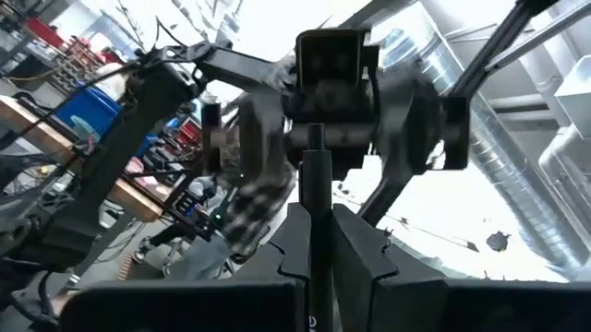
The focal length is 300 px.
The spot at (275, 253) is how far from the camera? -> about 0.07 m
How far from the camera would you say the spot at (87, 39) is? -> about 4.88 m
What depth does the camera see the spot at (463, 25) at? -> about 2.16 m
